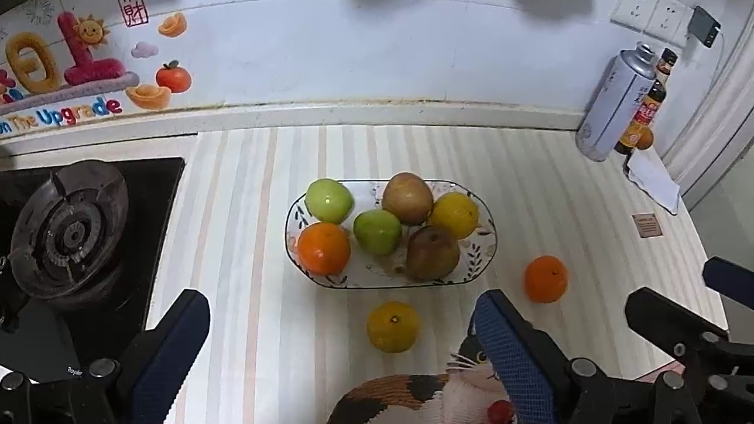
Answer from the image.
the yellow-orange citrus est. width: 5.9 cm
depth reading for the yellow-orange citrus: 35.3 cm
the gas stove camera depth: 44.3 cm
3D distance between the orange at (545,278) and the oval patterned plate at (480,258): 9.1 cm
